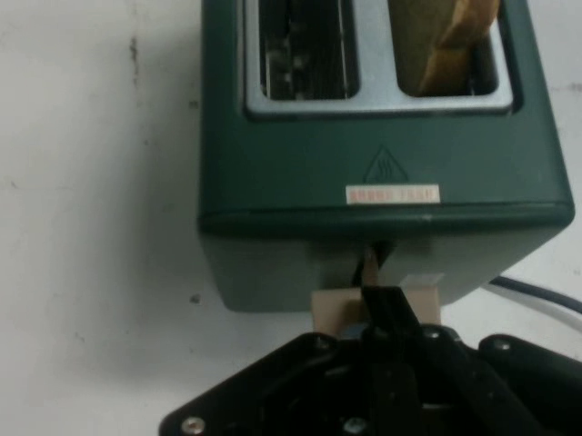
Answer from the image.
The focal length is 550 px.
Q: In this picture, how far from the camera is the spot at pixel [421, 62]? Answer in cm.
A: ~21.4cm
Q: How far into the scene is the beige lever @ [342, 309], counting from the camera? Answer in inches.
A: ~7.1in
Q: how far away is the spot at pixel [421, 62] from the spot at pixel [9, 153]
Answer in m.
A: ~0.272m
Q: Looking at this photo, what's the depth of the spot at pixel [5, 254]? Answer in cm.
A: ~33.4cm
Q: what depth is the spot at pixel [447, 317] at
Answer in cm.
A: ~33.1cm
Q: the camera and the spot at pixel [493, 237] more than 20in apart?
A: no
